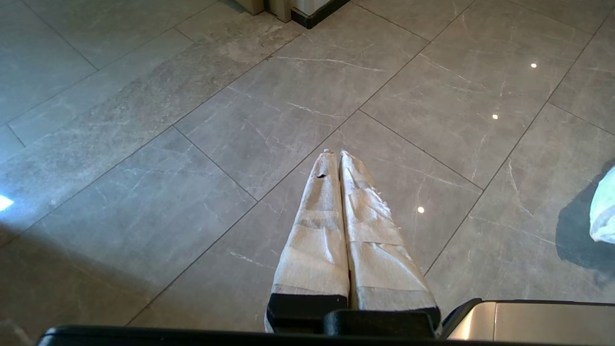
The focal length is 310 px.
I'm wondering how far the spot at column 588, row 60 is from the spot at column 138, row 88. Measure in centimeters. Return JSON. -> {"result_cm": 149.5}
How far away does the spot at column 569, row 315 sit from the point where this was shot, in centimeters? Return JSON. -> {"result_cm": 42.2}
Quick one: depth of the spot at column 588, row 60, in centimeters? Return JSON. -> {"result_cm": 103.4}
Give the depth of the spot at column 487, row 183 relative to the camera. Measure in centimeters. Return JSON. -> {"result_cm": 81.1}
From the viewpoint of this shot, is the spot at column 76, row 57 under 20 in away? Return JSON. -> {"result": false}
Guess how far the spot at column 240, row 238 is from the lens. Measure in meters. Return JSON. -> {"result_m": 0.750}
